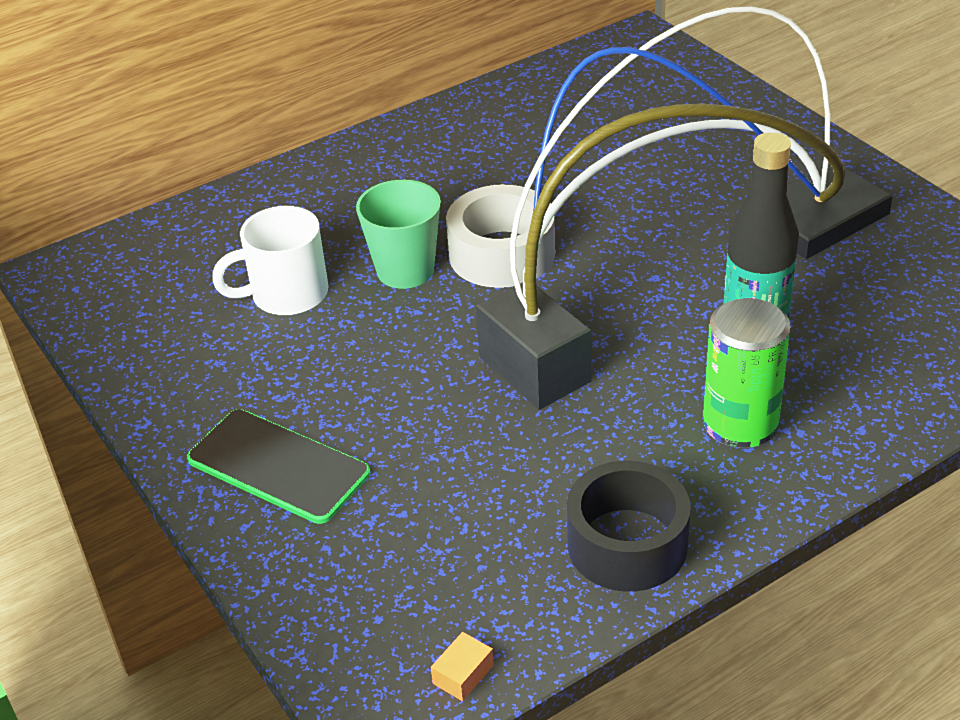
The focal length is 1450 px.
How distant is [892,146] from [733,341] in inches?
70.67

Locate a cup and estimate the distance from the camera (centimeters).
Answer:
(401, 246), 141.0 centimeters

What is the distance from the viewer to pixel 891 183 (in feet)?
5.07

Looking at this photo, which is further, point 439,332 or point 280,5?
point 280,5

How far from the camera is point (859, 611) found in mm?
2005

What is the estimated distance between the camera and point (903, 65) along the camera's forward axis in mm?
3053

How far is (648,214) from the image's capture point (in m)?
1.53

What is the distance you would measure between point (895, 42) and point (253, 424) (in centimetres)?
224.7

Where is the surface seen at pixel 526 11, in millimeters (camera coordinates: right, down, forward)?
(56, -418, 1739)

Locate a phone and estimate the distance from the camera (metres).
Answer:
[279, 465], 1.269 metres

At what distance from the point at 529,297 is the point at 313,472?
0.24 metres

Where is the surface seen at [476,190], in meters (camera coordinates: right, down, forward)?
(-0.004, -0.174, 1.493)

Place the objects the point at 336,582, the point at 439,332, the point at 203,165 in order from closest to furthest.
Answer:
the point at 336,582
the point at 439,332
the point at 203,165

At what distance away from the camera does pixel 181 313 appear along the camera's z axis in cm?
144.6

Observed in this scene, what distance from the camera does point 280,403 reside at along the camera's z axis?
1.34 metres

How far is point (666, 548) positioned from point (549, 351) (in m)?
0.23

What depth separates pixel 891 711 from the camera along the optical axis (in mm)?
1883

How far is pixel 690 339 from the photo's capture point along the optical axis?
4.517 ft
